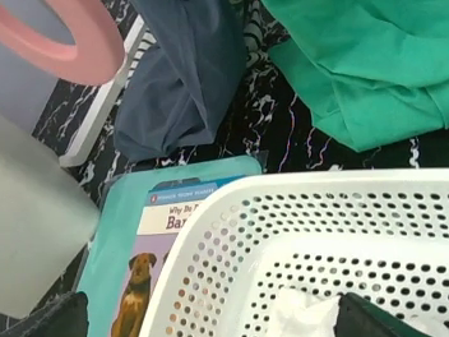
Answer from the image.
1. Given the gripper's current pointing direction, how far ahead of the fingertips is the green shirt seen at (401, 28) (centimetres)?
34.2cm
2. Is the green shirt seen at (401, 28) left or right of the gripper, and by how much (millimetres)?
right 168mm
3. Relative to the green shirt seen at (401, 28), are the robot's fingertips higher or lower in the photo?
lower
